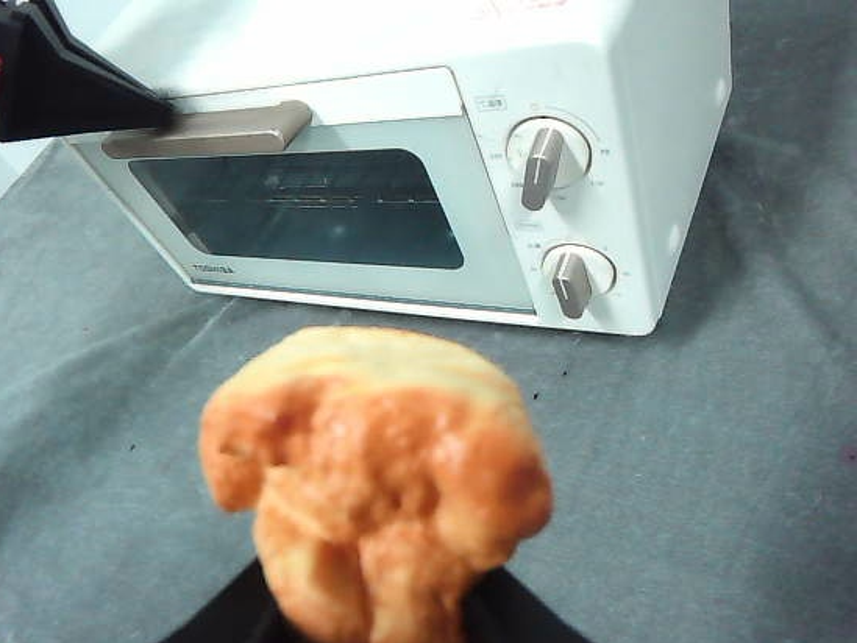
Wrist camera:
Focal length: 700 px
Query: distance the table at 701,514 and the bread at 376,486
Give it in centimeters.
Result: 30.7
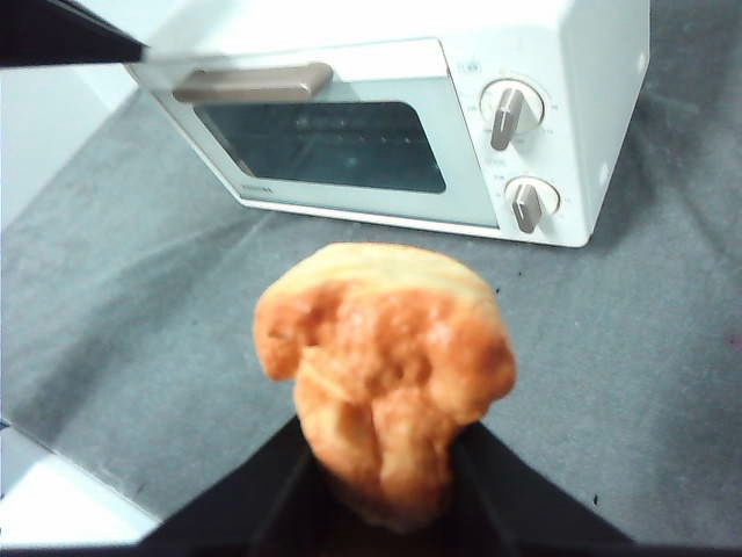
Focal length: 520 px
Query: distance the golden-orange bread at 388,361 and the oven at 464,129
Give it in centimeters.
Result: 27.3
